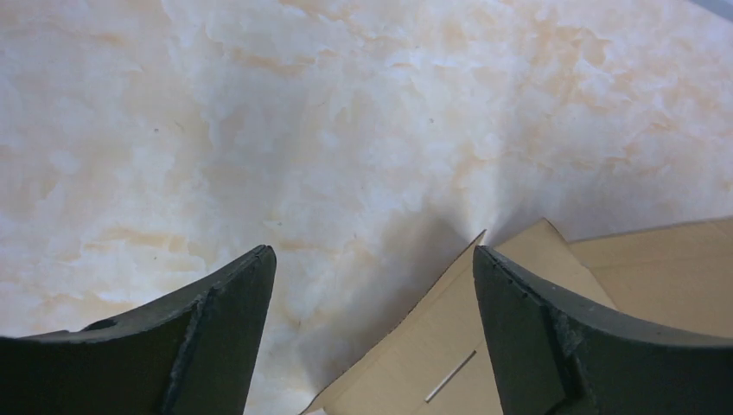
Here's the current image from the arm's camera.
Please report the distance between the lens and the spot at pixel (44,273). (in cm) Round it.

24

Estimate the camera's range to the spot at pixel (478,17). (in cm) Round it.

31

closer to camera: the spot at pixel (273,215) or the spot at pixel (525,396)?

spot at pixel (525,396)

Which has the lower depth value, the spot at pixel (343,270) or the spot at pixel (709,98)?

spot at pixel (343,270)

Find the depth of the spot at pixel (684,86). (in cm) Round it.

36

